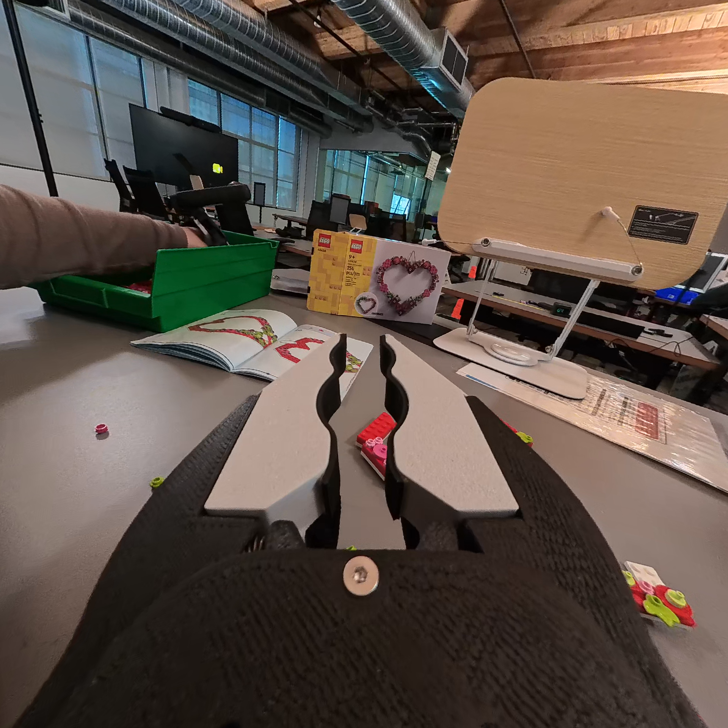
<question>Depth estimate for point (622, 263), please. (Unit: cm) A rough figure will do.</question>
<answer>Its depth is about 40 centimetres.</answer>
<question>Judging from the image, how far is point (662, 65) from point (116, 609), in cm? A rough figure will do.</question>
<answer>Estimated: 632 centimetres.</answer>
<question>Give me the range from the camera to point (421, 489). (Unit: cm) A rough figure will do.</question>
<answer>It's 7 centimetres away.</answer>
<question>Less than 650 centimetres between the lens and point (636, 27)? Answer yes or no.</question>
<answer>Yes.</answer>
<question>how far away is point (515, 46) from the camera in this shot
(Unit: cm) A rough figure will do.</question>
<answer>Approximately 399 centimetres.</answer>
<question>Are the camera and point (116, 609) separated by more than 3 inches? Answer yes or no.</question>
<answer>No.</answer>
